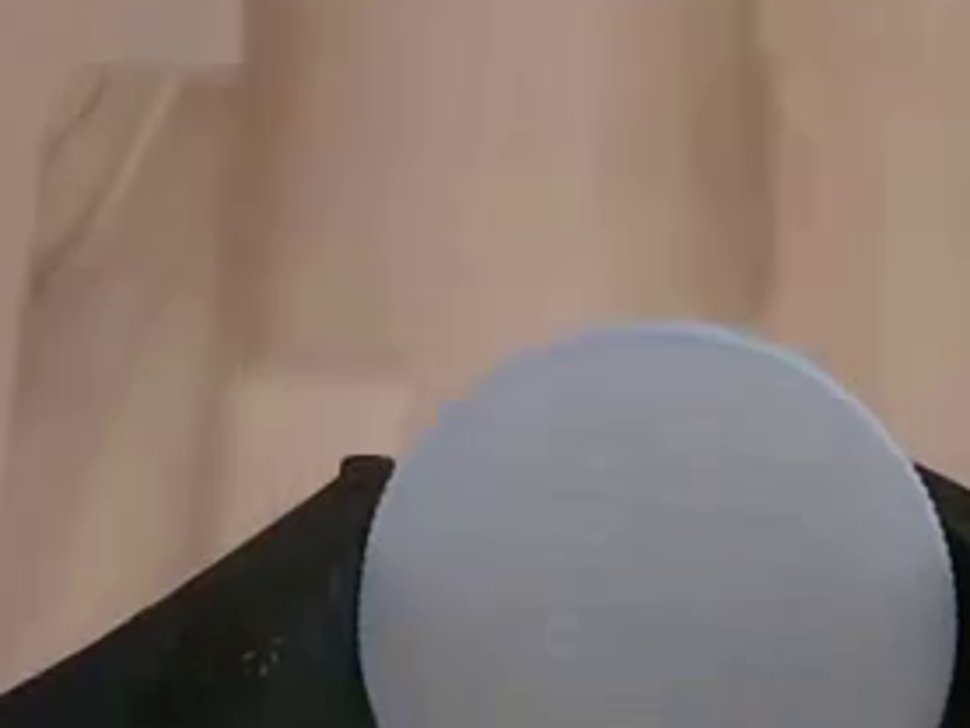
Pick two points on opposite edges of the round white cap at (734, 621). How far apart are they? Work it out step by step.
Physical size ~ 4.5 cm
Edge pixels: (362, 621), (954, 621)
Size in the image = 954 - 362 = 592 px
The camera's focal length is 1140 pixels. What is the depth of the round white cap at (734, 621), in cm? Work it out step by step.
Distance from the camera = focal length * physical size / size in the image = 1140 * 4.5 / 592 = 8.7 cm
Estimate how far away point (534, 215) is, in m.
0.294
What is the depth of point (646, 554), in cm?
8.4
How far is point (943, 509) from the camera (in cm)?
9.4
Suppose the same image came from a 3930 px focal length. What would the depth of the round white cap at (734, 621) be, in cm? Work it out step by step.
Distance from the camera = focal length * physical size / size in the image = 3930 * 4.5 / 592 = 29.9 cm
